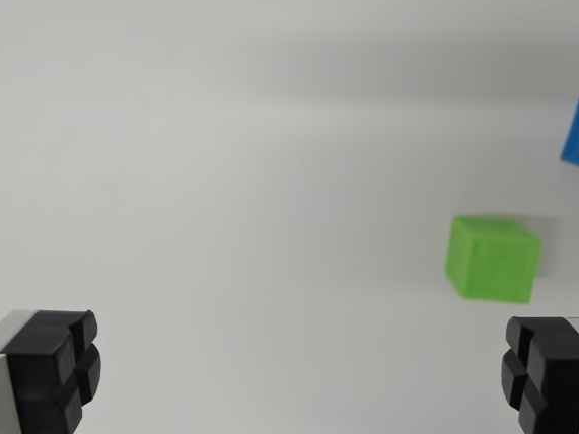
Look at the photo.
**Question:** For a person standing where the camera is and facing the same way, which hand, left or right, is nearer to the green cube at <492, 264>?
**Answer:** right

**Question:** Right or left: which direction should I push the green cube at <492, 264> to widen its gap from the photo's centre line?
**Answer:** right

